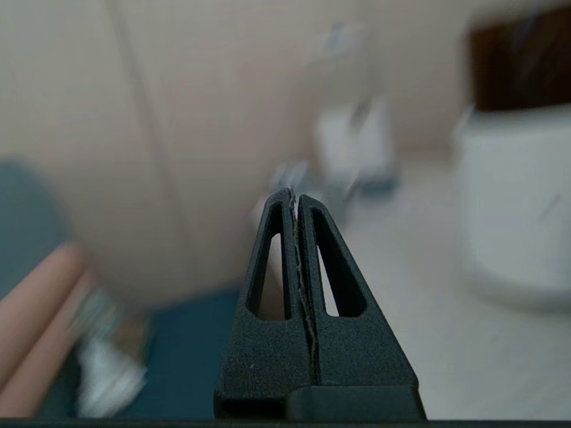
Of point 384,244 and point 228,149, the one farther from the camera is point 228,149.
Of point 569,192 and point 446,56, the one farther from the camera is point 446,56.
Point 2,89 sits 1126 millimeters from the camera.
